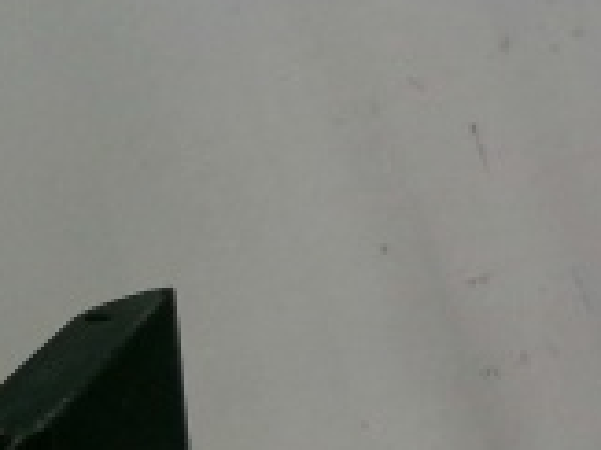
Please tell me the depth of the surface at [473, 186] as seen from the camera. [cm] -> around 23 centimeters
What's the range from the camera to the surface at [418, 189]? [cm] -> around 24 centimeters
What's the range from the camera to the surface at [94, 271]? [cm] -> around 25 centimeters
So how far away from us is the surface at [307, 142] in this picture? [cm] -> around 24 centimeters
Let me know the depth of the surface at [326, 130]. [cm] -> around 24 centimeters
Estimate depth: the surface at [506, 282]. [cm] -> around 23 centimeters
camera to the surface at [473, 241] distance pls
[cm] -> around 23 centimeters
